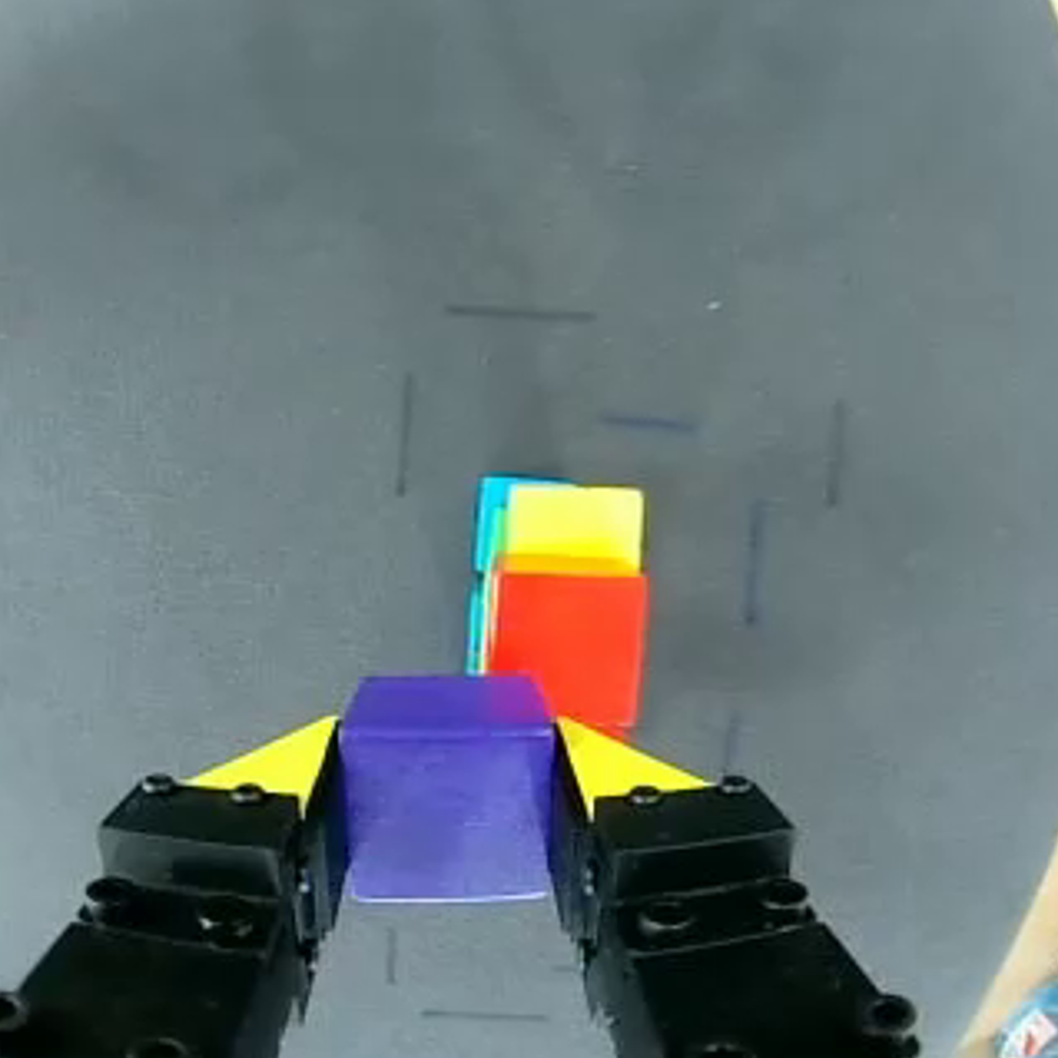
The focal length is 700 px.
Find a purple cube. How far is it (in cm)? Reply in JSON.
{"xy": [446, 754], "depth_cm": 9.9}
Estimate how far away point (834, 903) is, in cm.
23.4
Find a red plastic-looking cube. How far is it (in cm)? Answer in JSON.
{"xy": [565, 628], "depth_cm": 13.4}
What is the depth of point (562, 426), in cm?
24.3
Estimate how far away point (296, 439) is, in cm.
24.9
